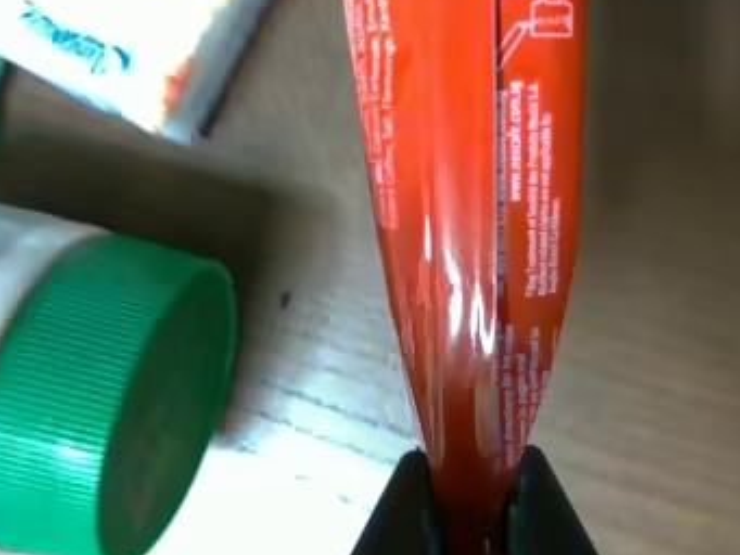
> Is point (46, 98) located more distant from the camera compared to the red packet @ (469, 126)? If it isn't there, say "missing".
Yes.
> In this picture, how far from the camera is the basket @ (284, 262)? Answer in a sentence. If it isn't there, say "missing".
missing
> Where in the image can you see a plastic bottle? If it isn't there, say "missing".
(100, 399)
